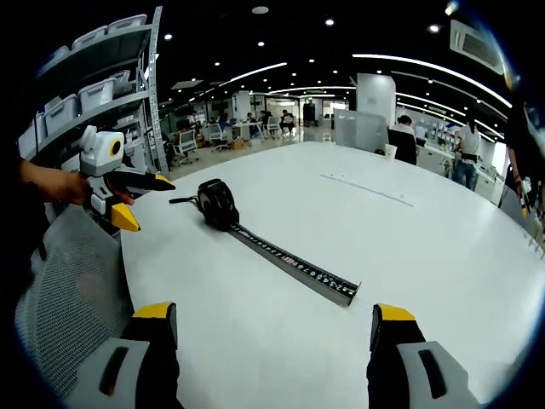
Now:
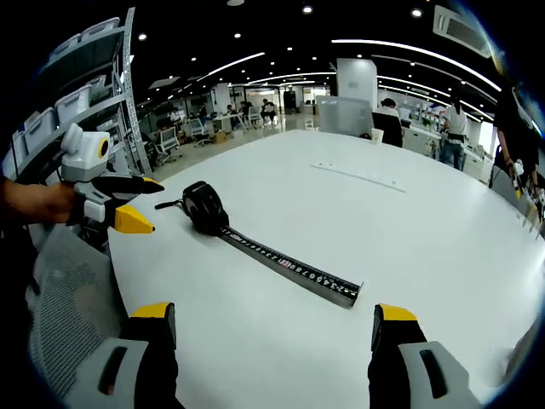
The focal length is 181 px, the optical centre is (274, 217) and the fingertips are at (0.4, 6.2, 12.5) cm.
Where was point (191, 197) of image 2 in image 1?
[205, 192]
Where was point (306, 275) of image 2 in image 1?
[307, 272]
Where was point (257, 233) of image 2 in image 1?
[264, 231]
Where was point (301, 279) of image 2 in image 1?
[303, 276]
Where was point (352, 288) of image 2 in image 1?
[350, 287]
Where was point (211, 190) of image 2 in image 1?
[225, 187]
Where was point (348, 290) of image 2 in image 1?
[346, 289]
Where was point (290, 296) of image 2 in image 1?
[291, 293]
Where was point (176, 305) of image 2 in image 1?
[177, 305]
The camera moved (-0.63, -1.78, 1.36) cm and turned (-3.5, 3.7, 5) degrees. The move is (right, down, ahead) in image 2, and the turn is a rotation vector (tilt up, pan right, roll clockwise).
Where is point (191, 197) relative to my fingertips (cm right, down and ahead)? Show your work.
Same point in image 1: (205, 192)
Lens distortion: small
Without the rotation = (205, 192) rotated by (3.5, -3.7, -5) degrees = (188, 187)
Disparity in y = 187 − 197 = -10 px
Pixels from centre = 187 − 217 = -30 px
Depth = (focal length × move down − pixels from centre × move ahead) / disparity = (181 × (-1.78) − (-30) × 1.36) / (-10) = (-322.18 − (-40.8)) / (-10) = -281.38 / (-10) = 28.1 cm
Right of the camera ≈ -14.2 cm
Down from the camera ≈ -3.5 cm
From the fingertips = (right, down, depth) − fingertips = (-14.2, -3.5, 28.1) − (0.4, 6.2, 12.5) = (-14.6, -9.7, 15.6) cm
Would closing now pinch that exact spot? no
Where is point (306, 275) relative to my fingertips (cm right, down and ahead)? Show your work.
Same point in image 1: (307, 272)
Lens distortion: small
Without the rotation = (307, 272) rotated by (3.5, -3.7, -5) degrees = (299, 257)
Disparity in y = 257 − 275 = -18 px
Pixels from centre = 257 − 217 = 40 px
Depth = (focal length × move down − pixels from centre × move ahead) / disparity = (181 × (-1.78) − 40 × 1.36) / (-18) = (-322.18 − 54.4) / (-18) = -376.58 / (-18) = 20.9 cm
Right of the camera ≈ 3.8 cm
Down from the camera ≈ 7.0 cm
From the fingertips = (right, down, depth) − fingertips = (3.8, 7.0, 20.9) − (0.4, 6.2, 12.5) = (3.4, 0.8, 8.4) cm
Would closing now pinch that exact spot? no
